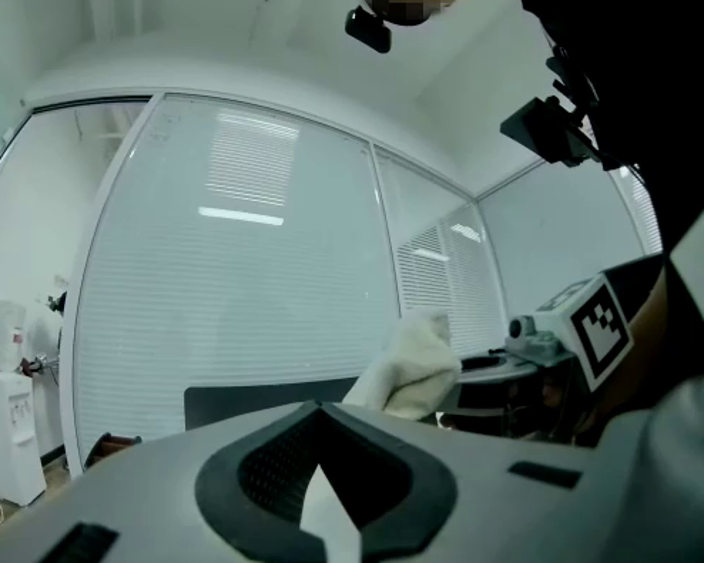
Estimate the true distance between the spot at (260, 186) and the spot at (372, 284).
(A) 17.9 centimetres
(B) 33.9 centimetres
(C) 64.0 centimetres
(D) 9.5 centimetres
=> C
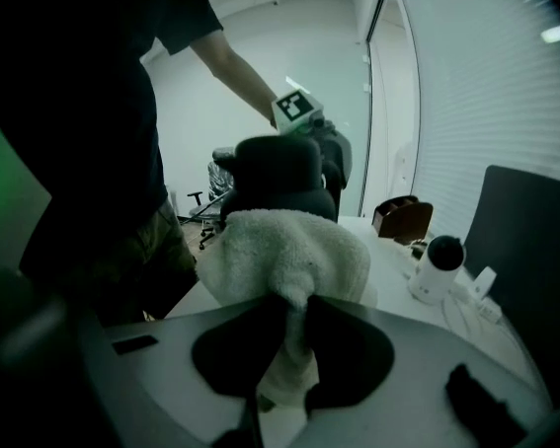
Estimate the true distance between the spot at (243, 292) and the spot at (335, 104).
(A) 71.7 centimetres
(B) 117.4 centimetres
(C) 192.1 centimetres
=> C
